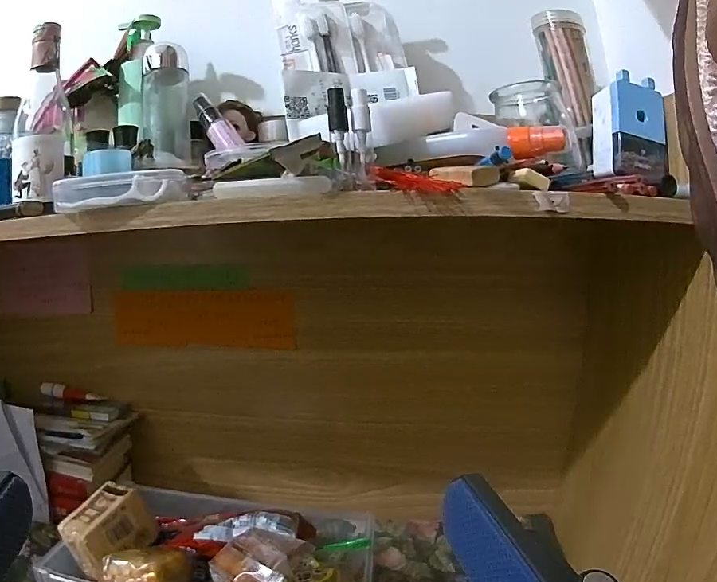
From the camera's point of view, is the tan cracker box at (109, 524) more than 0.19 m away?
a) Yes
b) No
a
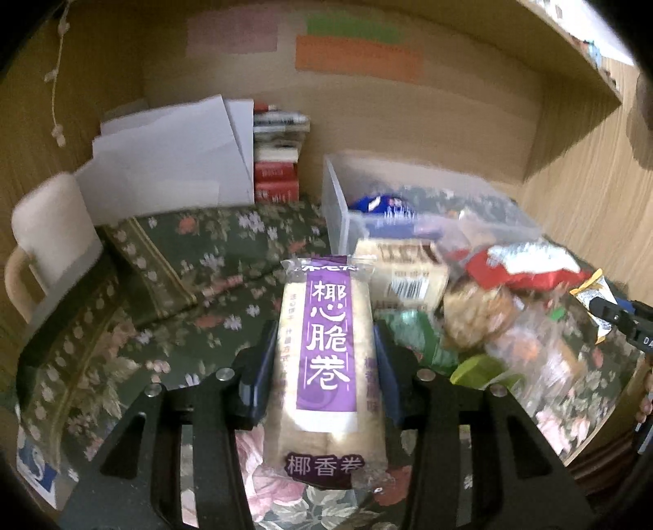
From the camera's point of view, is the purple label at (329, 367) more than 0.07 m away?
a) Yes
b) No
a
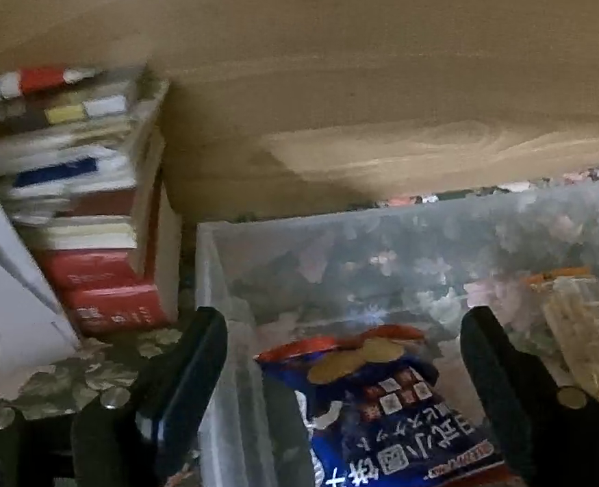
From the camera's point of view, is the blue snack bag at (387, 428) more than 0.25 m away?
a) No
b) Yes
a
